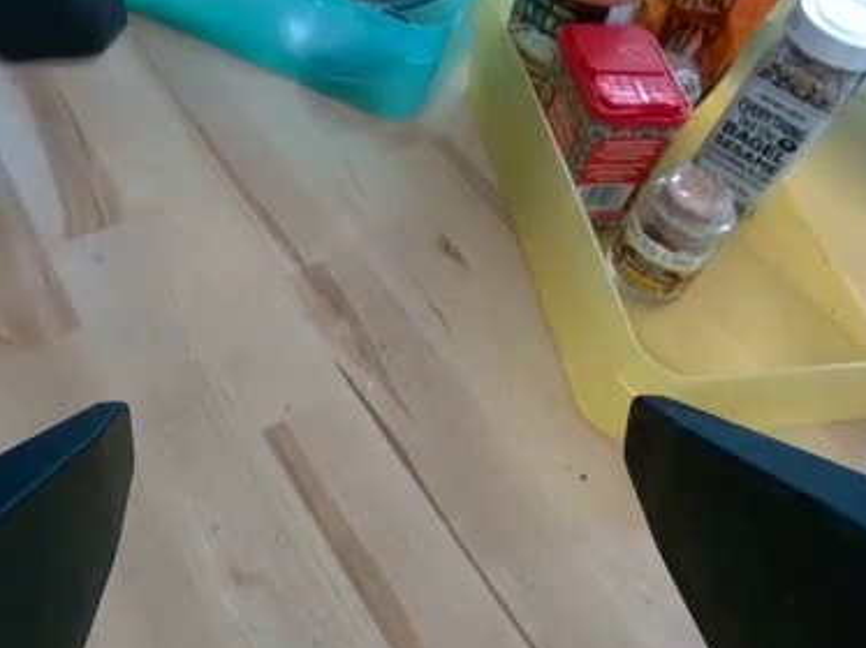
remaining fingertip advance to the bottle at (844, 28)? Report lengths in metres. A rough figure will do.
Estimated 0.25 metres.

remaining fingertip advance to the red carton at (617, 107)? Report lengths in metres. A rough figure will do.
Estimated 0.24 metres.

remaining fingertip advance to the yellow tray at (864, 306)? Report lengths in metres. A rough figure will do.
Estimated 0.26 metres.

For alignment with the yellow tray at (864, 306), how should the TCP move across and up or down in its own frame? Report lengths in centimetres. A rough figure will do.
Go 26 centimetres to the right and 7 centimetres down.

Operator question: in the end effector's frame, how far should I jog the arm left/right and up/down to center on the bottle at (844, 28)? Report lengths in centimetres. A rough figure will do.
To line the gripper up with the bottle at (844, 28) in its own frame, it should move 21 centimetres to the right and 6 centimetres up.

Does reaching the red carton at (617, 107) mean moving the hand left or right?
Looks like right.

